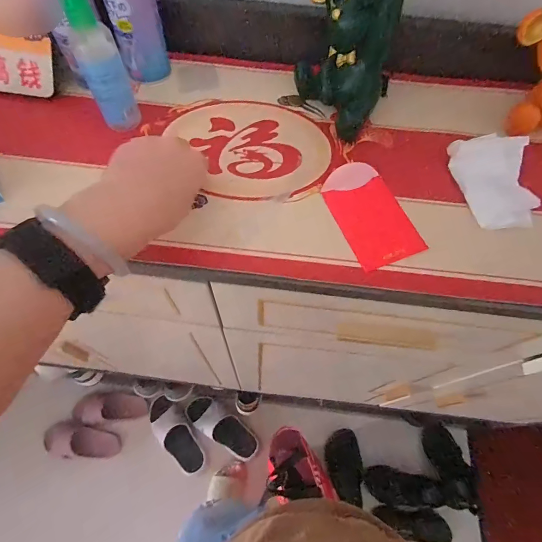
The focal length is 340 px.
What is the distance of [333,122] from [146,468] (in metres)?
1.237

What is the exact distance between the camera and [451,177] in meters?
0.369

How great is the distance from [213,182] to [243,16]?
21.1 cm

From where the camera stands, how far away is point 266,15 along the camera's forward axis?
38.8 cm

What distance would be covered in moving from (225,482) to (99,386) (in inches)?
20.08

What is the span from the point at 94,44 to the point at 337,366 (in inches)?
36.11

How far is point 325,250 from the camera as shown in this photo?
0.329 metres

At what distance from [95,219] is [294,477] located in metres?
0.971

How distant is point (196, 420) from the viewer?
1150mm

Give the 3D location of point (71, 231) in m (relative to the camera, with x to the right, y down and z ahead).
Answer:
(-0.120, -0.024, 0.206)

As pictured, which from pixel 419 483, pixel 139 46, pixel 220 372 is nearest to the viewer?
pixel 139 46

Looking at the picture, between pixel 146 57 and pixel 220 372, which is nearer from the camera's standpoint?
pixel 146 57

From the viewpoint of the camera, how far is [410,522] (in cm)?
103.4

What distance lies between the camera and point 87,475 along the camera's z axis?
115.0 centimetres

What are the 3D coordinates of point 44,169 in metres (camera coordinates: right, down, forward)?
(-0.256, -0.115, 0.387)

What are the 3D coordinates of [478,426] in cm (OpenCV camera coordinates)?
(71.3, 53.2, 117.7)

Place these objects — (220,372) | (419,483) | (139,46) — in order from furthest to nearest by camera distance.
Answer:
(419,483) > (220,372) > (139,46)

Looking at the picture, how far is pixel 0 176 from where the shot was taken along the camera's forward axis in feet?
1.151

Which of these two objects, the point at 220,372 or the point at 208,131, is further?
the point at 220,372

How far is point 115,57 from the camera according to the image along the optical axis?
33.0 centimetres

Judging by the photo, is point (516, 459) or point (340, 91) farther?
point (516, 459)

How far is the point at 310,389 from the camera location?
99.3cm

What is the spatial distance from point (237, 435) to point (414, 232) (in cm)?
103.1
